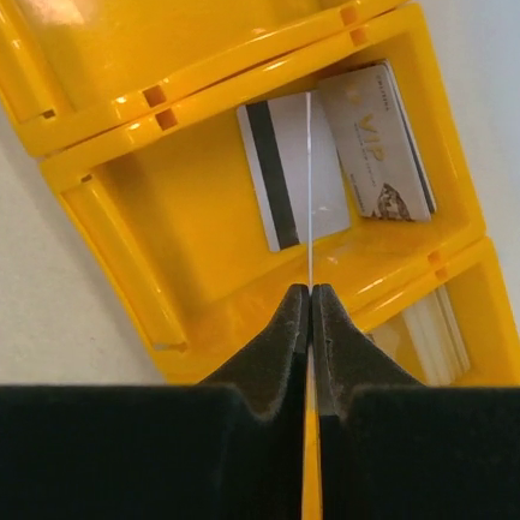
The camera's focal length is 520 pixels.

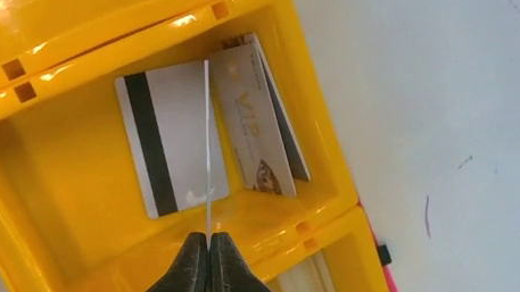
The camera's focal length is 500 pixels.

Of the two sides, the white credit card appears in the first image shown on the right.
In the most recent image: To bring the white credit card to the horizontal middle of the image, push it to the right.
